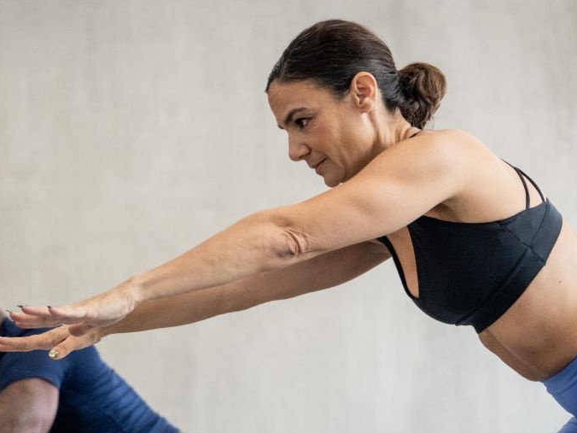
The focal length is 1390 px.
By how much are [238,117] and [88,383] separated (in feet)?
8.73

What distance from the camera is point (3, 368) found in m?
2.64

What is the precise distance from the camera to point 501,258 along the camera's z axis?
6.33 feet

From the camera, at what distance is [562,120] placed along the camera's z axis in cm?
544

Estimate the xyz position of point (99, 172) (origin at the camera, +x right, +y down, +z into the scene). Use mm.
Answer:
(-693, -162, 5131)

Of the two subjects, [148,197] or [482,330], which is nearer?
[482,330]

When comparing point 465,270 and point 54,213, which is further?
point 54,213

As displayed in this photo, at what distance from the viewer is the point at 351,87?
1.98 metres

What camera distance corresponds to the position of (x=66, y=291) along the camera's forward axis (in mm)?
4994

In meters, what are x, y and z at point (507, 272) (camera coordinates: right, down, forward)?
(0.31, 0.08, 1.94)

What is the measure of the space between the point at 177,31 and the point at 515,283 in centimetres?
354

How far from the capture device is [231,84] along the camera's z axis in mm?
5295

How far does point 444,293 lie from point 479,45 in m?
3.62

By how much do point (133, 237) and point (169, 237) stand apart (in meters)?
0.13

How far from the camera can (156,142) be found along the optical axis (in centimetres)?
520

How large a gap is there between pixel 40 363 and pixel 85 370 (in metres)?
0.11

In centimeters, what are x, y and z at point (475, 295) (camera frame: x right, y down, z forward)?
(26, 11, 196)

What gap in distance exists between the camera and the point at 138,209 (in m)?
5.11

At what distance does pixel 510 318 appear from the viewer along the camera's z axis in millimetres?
1978

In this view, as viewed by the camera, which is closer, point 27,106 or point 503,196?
point 503,196

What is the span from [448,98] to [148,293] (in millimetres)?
4031
